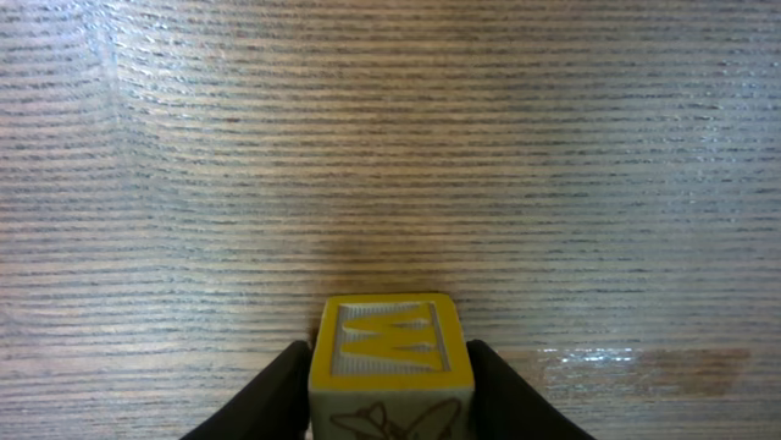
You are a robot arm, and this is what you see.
- Is the gap between the fingertips and the whitish animal cube smaller than 5 centimetres? Return a boolean.
- true
